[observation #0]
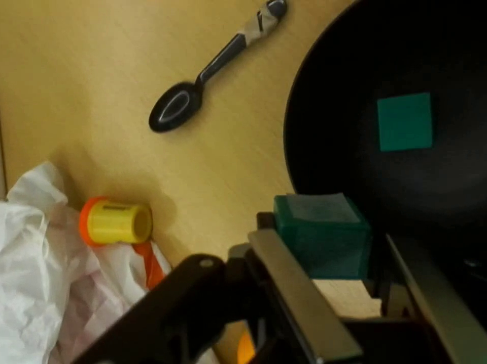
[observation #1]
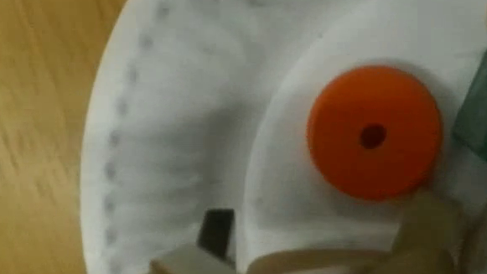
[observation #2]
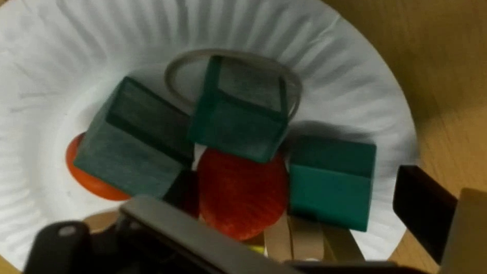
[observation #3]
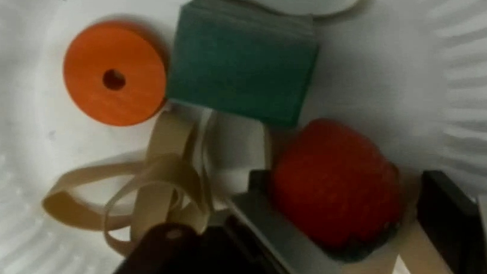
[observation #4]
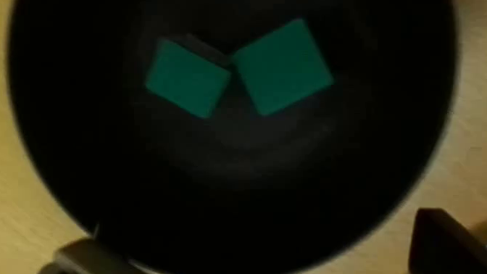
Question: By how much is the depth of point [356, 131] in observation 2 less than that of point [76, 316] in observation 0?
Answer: 29.1 centimeters

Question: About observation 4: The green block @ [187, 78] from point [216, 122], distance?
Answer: 4.2 centimeters

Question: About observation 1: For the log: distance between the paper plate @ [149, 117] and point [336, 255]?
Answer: 7.0 centimeters

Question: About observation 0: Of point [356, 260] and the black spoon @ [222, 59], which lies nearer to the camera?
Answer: Point [356, 260]

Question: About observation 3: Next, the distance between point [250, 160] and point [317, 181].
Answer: 4.5 centimeters

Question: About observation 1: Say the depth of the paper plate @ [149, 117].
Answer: 17.9 centimeters

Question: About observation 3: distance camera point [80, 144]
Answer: 17.8 centimeters

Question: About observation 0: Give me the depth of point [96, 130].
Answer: 39.9 centimeters

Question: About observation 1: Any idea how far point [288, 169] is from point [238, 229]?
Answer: 2.5 centimeters

